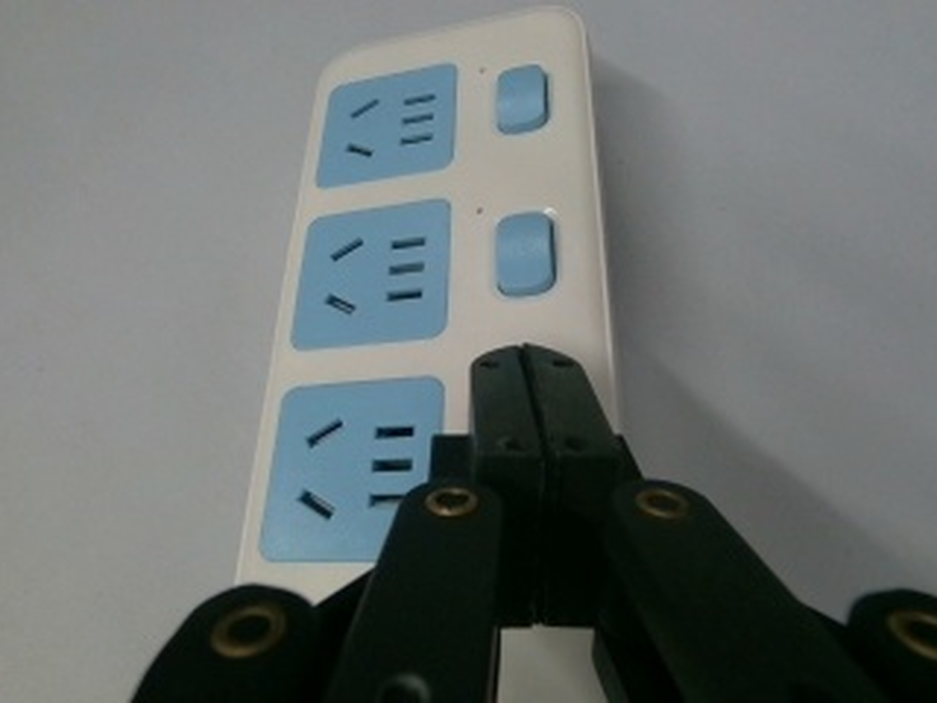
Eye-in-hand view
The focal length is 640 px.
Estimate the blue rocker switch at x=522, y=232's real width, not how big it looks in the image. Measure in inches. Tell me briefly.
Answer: 0.5 inches
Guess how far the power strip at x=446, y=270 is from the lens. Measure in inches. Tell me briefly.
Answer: Around 5.1 inches.
